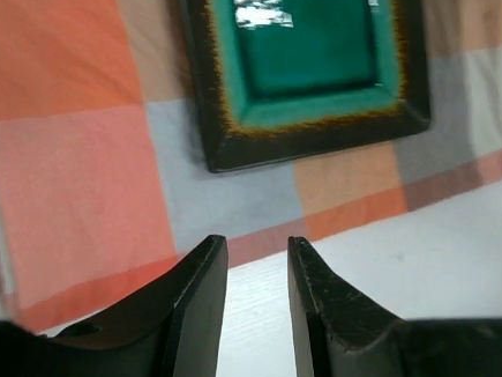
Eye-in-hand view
which closer to hand, the cloth at <52, 6> or the glazed plate at <304, 12>: The cloth
